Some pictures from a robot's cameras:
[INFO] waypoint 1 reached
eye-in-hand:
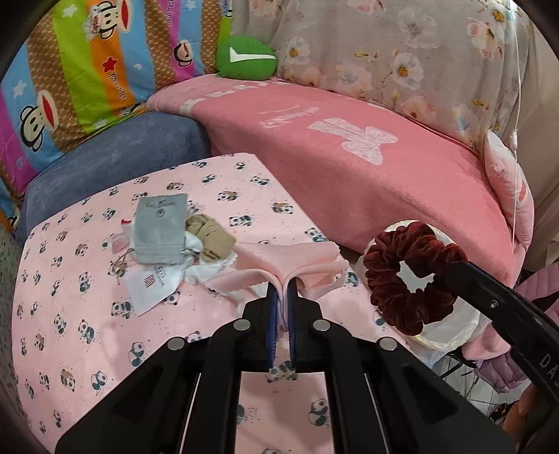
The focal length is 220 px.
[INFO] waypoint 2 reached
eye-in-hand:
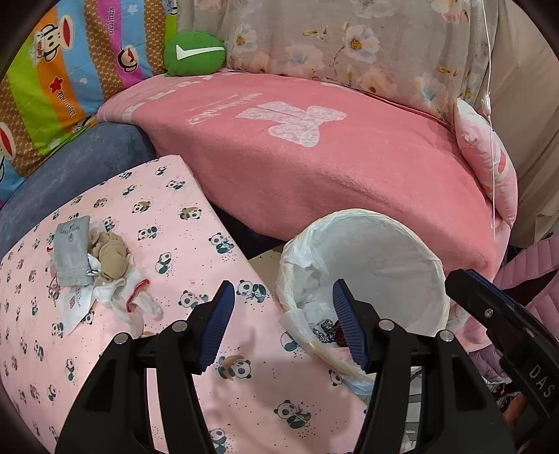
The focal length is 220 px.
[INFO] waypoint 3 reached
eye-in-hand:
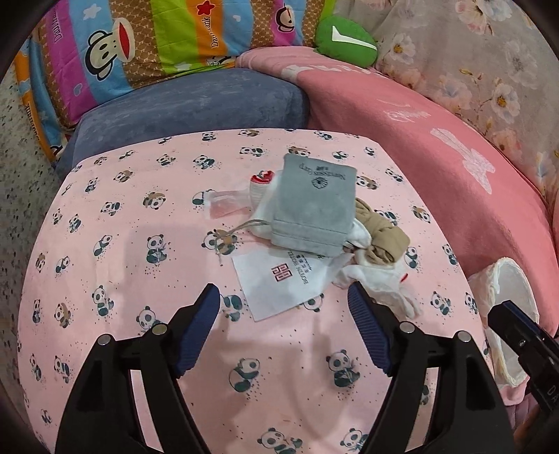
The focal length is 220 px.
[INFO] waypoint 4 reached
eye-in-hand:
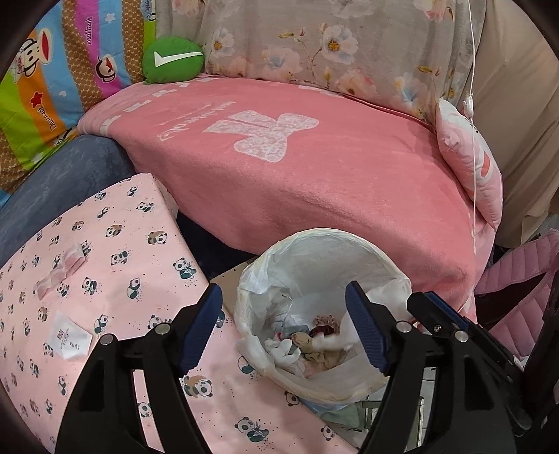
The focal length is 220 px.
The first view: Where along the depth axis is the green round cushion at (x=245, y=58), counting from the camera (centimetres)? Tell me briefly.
The green round cushion at (x=245, y=58) sits about 88.5 cm away.
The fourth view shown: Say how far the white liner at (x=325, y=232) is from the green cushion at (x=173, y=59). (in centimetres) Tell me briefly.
Around 115.6 cm, point to point.
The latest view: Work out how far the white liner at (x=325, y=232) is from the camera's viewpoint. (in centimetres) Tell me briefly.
About 32.8 cm from the camera.
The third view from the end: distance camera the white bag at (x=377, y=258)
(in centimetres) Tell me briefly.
37.2 cm.
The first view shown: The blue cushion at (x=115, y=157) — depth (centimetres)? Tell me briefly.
Maybe 47.1 cm.
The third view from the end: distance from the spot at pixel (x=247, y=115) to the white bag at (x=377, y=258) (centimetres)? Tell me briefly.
Best guess: 42.9 cm.
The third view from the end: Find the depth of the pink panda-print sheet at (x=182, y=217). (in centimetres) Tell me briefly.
Depth: 30.4 cm.
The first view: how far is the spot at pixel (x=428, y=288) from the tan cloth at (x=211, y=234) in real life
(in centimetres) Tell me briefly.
approx 23.0 cm
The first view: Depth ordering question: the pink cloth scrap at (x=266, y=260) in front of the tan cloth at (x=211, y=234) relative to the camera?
yes
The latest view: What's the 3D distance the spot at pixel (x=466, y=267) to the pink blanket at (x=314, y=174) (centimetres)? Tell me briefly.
~35.2 cm
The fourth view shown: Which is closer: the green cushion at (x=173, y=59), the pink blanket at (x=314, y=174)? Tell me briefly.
I'd say the pink blanket.
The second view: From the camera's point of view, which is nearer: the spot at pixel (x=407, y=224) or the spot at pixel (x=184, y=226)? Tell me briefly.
The spot at pixel (x=184, y=226) sits closer.
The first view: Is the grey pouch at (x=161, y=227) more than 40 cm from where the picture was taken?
no
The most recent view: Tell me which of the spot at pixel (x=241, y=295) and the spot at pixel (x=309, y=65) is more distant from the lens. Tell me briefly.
The spot at pixel (x=309, y=65) is the farther one.
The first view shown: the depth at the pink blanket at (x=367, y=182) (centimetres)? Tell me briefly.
I'd estimate 42.9 cm.
